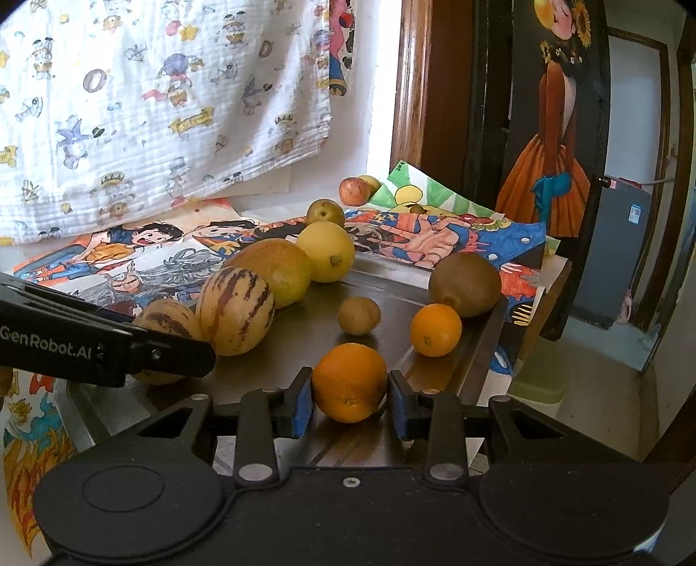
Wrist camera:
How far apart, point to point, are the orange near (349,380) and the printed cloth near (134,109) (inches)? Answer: About 17.8 in.
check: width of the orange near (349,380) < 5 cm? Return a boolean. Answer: True
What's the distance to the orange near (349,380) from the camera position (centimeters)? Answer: About 12.4 cm.
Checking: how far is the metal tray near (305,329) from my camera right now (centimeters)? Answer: About 22.6 cm.
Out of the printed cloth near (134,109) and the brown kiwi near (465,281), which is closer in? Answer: The brown kiwi.
